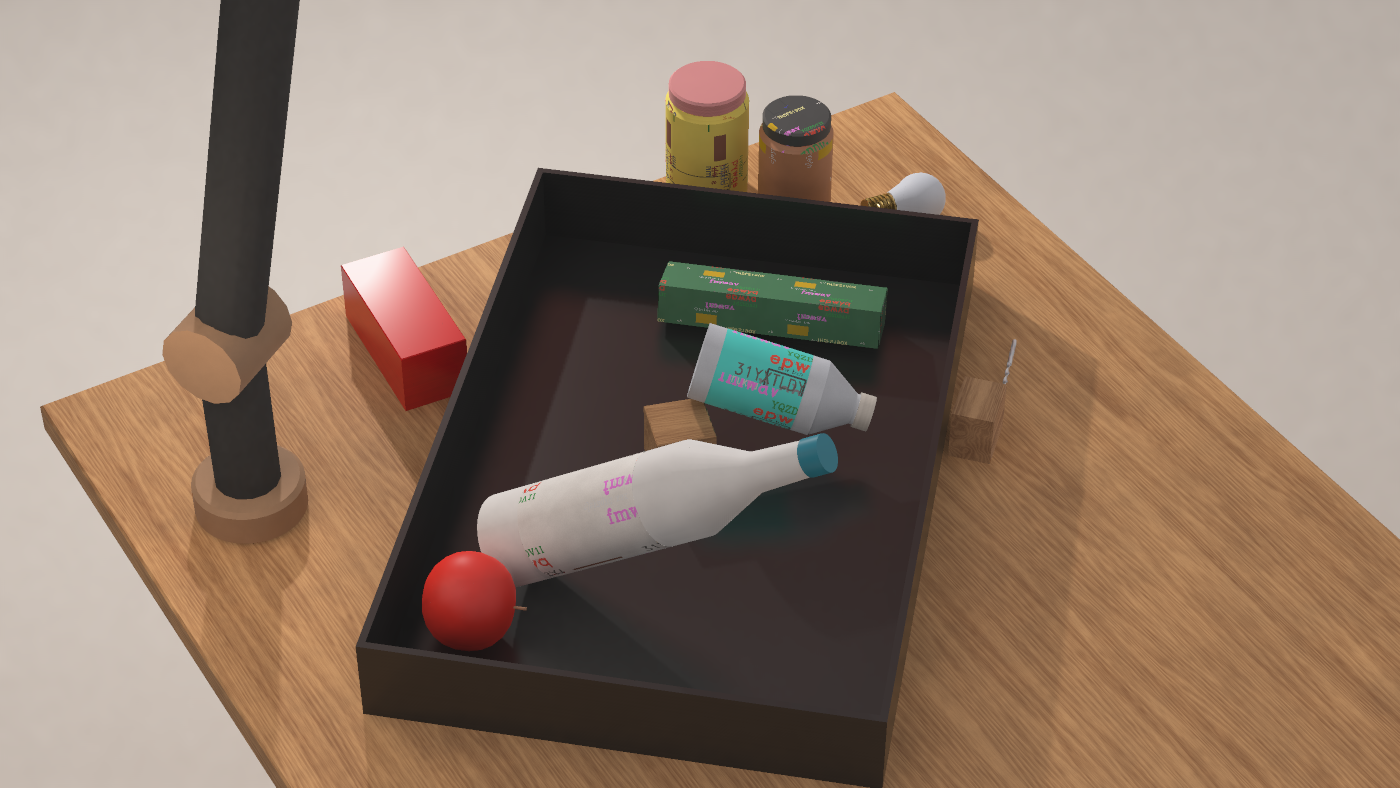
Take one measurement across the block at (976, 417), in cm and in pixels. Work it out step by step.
Actual size ≈ 6.8 cm
Edges: (968, 459), (984, 380)
Size in pixels = sqrt((984 - 968)^2 + (459 - 380)^2) = 81 px
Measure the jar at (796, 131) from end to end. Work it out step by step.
Actual size ≈ 9.2 cm
Edges: (793, 197), (798, 95)
Size in pixels = sqrt((798 - 793)^2 + (197 - 95)^2) = 102 px
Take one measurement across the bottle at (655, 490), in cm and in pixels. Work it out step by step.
Actual size ≈ 7.5 cm
Edges: (645, 451), (671, 546)
Size in pixels = sqrt((671 - 645)^2 + (546 - 451)^2) = 98 px
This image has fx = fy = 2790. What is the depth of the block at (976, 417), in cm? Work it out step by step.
Depth = focal length * actual size / size in pixels = 2790 * 6.8 / 81 = 234.2 cm
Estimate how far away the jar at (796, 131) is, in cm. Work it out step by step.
Depth = focal length * actual size / size in pixels = 2790 * 9.2 / 102 = 251.6 cm
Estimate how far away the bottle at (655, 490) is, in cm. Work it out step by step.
Depth = focal length * actual size / size in pixels = 2790 * 7.5 / 98 = 213.5 cm
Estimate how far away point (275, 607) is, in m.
2.215
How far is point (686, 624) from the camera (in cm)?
219.8
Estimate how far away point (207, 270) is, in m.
2.096
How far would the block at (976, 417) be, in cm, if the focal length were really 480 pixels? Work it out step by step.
Depth = focal length * actual size / size in pixels = 480 * 6.8 / 81 = 40.3 cm
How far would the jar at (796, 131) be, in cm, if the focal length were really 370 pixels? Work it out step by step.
Depth = focal length * actual size / size in pixels = 370 * 9.2 / 102 = 33.4 cm
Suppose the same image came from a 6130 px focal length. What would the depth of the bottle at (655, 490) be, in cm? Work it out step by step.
Depth = focal length * actual size / size in pixels = 6130 * 7.5 / 98 = 469.1 cm
